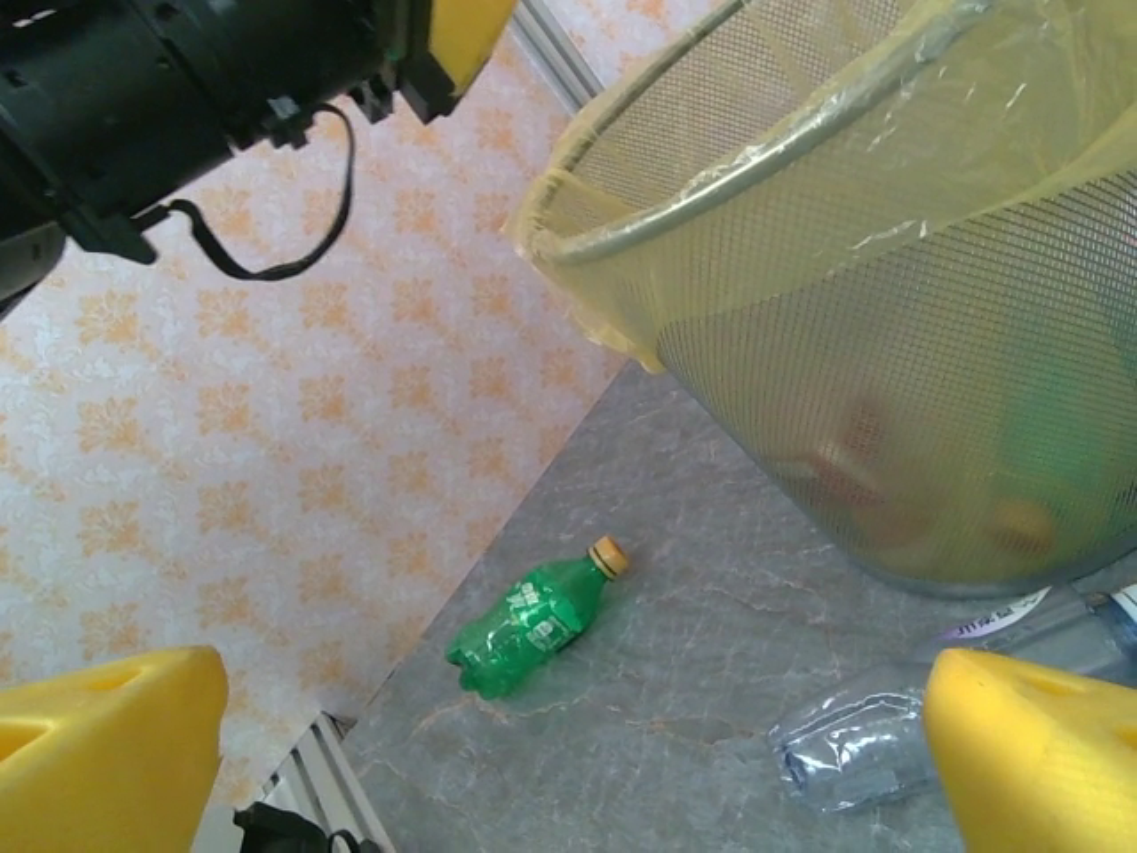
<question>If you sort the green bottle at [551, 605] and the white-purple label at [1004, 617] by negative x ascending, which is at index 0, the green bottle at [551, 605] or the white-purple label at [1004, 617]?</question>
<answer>The white-purple label.</answer>
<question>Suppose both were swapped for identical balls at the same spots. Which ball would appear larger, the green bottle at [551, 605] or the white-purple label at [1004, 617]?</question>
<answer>The white-purple label.</answer>
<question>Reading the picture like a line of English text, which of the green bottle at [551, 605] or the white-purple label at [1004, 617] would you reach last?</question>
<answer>The white-purple label.</answer>
